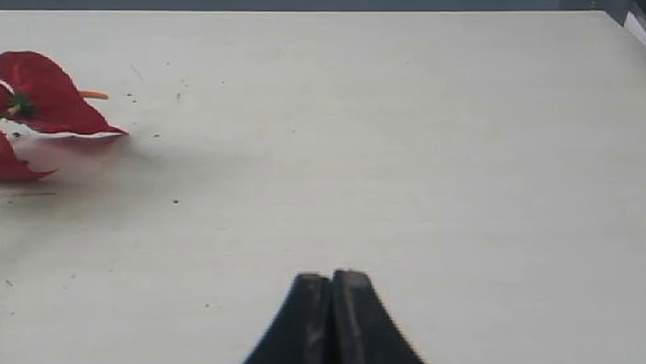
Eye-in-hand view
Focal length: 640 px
Tell me which way, left or right, the TCP should go for the red flower at (x=13, y=112).
left
how far do the fingers have to go forward to get to the red flower at (x=13, y=112)
In millimeters, please.
299
